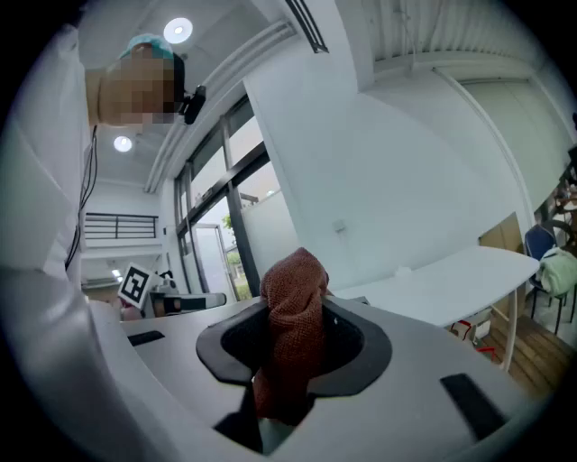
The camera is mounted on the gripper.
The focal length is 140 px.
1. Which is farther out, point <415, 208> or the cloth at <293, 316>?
Point <415, 208>.
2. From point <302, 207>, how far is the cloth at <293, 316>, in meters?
They're about 1.155 meters apart.
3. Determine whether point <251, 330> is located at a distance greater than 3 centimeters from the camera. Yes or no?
Yes
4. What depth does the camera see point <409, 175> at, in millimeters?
That's 805 millimeters.
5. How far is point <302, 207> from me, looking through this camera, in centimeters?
Around 120.1 centimeters.
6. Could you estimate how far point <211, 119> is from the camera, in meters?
Point <211, 119> sits about 2.456 meters away.
